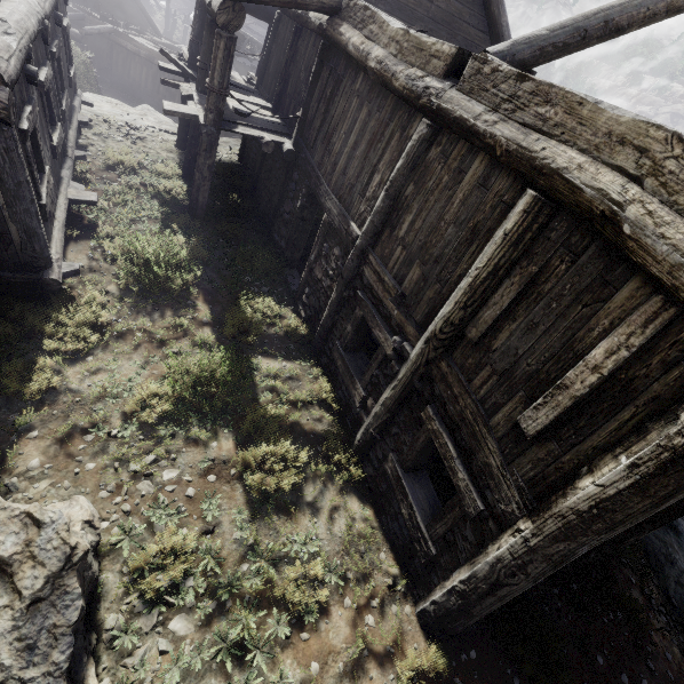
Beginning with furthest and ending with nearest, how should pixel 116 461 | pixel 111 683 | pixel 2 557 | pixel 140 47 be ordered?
pixel 140 47
pixel 116 461
pixel 111 683
pixel 2 557

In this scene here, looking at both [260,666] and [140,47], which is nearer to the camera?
[260,666]

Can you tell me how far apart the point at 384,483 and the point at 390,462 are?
1.47ft

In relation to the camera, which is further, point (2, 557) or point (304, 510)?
point (304, 510)

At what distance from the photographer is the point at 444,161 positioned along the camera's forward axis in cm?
500

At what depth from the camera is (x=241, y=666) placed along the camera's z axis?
402 centimetres

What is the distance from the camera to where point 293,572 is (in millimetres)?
4774

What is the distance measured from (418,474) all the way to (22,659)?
14.8 feet

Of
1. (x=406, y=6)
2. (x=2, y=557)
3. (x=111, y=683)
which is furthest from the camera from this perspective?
(x=406, y=6)

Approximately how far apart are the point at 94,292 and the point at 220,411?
10.8ft

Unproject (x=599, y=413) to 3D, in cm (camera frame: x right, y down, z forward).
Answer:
(227, 63, 325)

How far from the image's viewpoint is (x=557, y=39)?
5003 mm

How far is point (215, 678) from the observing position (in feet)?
12.7

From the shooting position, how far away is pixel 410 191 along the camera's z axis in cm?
553

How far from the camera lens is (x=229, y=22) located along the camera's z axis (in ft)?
24.2

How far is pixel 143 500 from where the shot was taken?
15.8 ft

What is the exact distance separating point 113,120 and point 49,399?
11.7m

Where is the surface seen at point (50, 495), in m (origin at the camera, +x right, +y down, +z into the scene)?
(-3.59, 1.90, 4.47)

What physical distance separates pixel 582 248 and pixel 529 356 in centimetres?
113

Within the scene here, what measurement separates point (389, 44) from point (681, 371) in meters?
6.51

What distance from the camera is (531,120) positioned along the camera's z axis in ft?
12.8

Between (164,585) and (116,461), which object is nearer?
(164,585)

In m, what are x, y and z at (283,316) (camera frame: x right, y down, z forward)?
(-1.36, -0.59, 8.45)
